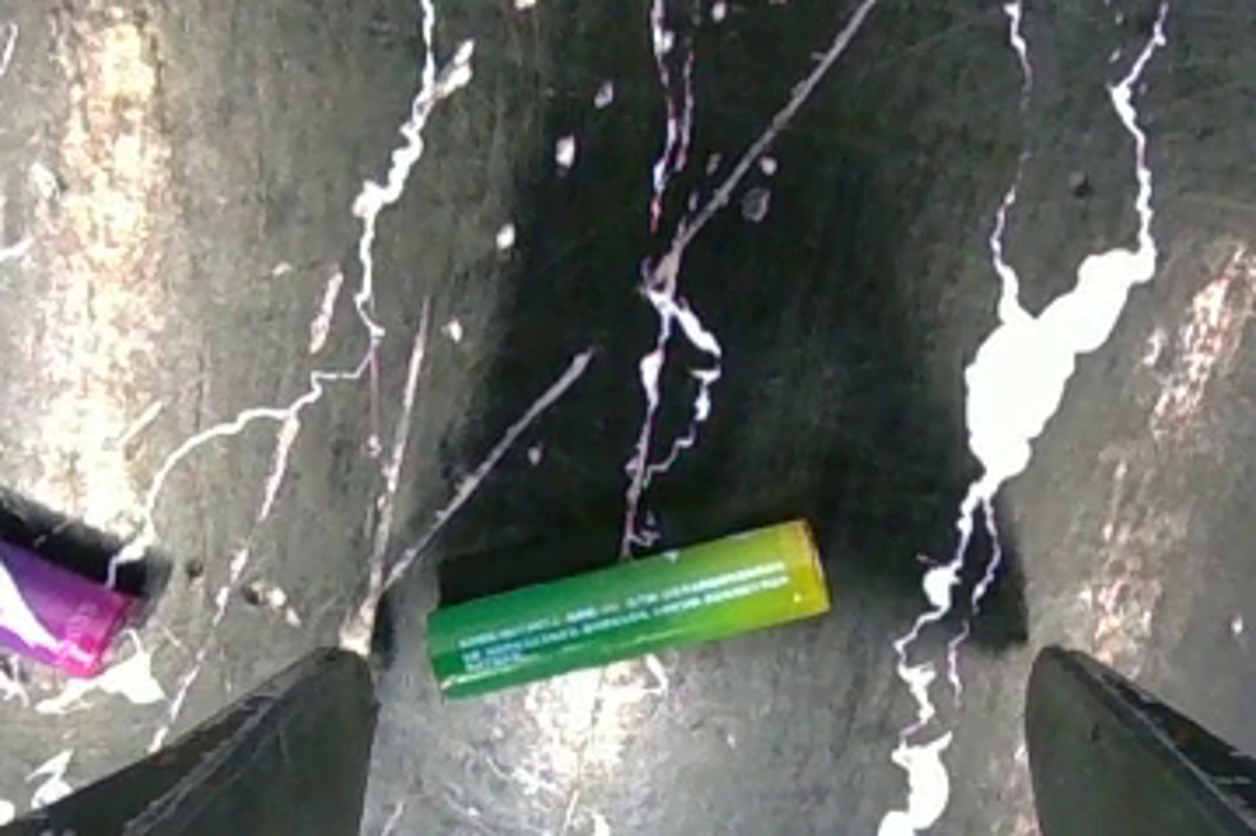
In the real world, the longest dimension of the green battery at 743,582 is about 44 mm.
